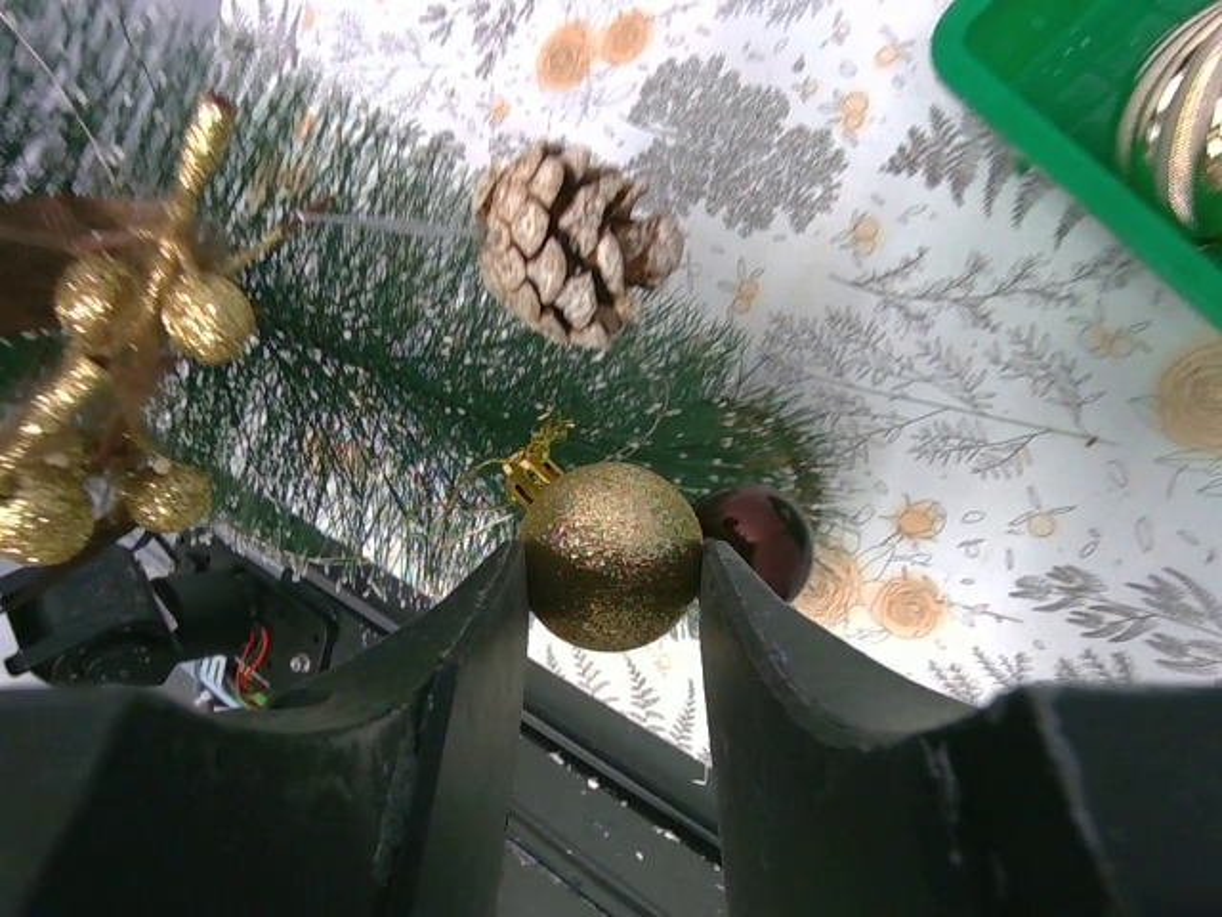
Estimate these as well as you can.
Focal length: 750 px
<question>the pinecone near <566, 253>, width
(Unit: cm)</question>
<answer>3.5cm.</answer>
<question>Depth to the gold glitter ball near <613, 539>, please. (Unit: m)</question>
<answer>0.142m.</answer>
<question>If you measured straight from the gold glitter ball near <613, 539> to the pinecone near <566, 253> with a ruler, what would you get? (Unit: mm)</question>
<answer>54mm.</answer>
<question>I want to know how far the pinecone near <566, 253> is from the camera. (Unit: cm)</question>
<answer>13.9cm.</answer>
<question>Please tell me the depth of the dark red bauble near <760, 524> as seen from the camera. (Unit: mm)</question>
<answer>198mm.</answer>
